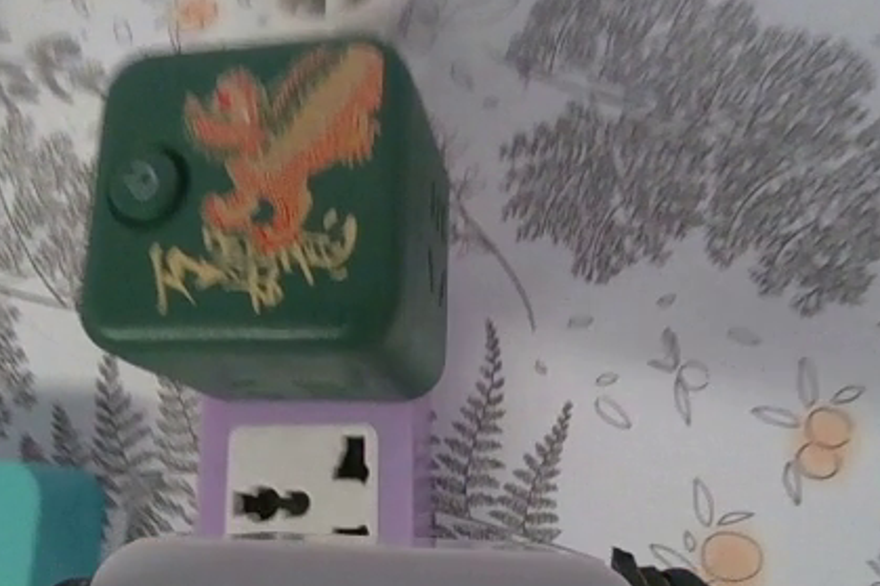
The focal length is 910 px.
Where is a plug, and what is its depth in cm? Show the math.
Position in the image: (311, 467)
Opposite edges: (201, 469), (427, 471)
Size in pixels = √((427 − 201)² + (471 − 469)²) = 226 px
Actual size ≈ 5.0 cm
Distance = focal length × actual size ÷ size in pixels = 910 × 5.0 ÷ 226 = 20.1 cm
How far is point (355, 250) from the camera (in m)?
0.143
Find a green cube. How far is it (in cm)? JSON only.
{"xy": [263, 286], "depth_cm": 14.5}
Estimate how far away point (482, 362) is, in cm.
22.6
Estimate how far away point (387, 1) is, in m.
0.239
